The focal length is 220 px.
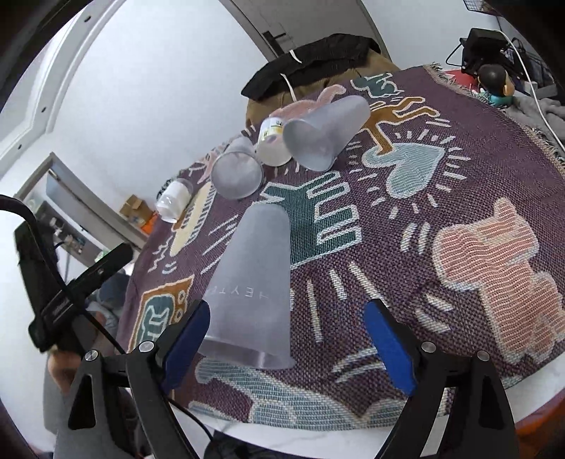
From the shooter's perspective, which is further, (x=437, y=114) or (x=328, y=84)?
(x=328, y=84)

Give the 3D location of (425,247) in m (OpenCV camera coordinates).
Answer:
(0.115, 0.004, 0.154)

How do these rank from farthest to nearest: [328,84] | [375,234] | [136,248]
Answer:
[136,248] > [328,84] > [375,234]

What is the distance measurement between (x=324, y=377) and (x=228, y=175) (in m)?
0.310

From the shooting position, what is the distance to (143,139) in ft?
5.217

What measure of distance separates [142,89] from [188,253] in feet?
6.252

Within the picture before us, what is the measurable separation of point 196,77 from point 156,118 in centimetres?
53.3

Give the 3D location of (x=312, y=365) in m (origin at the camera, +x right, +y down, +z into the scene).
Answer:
(0.021, 0.098, 0.152)

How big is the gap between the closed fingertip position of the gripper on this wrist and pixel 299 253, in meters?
0.102

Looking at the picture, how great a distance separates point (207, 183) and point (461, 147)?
21.13 inches

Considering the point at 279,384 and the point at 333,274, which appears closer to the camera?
the point at 279,384

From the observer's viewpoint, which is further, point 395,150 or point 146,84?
point 146,84

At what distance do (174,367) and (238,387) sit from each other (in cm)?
13.4

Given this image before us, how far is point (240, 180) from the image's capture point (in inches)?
13.45

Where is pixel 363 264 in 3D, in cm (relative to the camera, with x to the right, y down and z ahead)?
(6.7, 1.9, 18.1)

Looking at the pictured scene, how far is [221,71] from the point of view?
1.222m

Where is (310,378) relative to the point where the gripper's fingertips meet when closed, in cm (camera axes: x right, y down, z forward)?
(1.8, 7.0, 1.7)

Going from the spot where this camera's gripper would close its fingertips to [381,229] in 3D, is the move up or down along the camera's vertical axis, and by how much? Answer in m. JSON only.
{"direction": "up", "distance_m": 0.049}

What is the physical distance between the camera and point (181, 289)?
305 millimetres

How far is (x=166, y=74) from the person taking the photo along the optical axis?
115.9 cm

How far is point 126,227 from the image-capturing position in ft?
7.466

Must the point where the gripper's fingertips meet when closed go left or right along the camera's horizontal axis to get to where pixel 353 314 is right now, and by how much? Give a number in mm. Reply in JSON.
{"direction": "right", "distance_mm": 53}

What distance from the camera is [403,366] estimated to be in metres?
0.064

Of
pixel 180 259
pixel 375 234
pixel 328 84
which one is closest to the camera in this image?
pixel 375 234

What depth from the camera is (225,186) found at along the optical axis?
13.48 inches

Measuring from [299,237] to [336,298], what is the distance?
8.7 centimetres

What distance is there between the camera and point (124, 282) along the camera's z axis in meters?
1.204
